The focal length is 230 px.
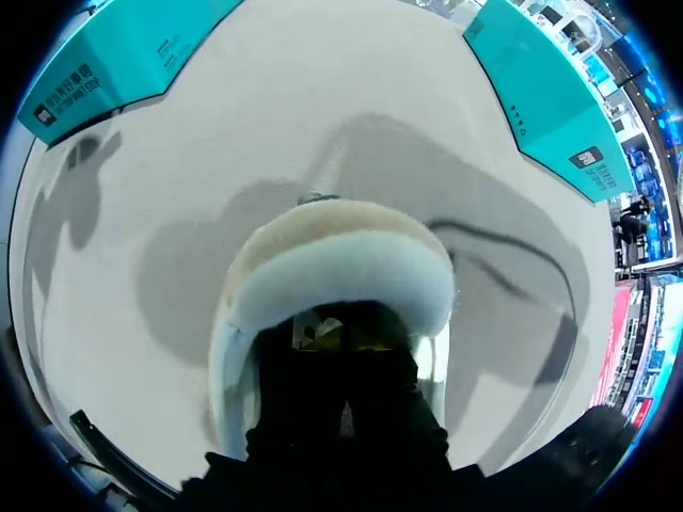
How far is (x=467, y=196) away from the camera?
0.571 ft

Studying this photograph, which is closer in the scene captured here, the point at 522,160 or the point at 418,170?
the point at 418,170

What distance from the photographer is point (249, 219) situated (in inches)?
5.46

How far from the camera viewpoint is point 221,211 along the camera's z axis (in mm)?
135

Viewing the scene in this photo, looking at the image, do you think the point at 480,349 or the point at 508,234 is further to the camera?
the point at 508,234

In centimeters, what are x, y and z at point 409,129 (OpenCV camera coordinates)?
(5.4, -10.1, 17.2)

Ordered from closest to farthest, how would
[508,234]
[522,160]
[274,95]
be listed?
[274,95] → [508,234] → [522,160]

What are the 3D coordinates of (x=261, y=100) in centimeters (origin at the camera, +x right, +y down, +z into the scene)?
(-7.1, -12.1, 15.1)

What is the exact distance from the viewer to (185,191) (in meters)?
0.13

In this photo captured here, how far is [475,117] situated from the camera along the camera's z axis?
196mm

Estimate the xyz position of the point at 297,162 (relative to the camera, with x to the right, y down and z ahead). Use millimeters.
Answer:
(-35, -59, 150)

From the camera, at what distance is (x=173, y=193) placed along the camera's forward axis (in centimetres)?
12.9

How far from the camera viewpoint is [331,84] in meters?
0.17

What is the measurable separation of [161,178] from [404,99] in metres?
0.22

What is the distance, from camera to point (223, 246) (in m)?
0.13

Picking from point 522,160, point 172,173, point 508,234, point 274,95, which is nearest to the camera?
point 172,173

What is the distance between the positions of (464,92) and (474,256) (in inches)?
7.99

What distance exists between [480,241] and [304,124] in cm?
17.4

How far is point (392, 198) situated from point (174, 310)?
6.95 inches

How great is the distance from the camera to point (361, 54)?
18.0 centimetres

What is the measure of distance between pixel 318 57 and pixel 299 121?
0.315ft

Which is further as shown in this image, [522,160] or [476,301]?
[522,160]

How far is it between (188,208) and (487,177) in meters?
0.26
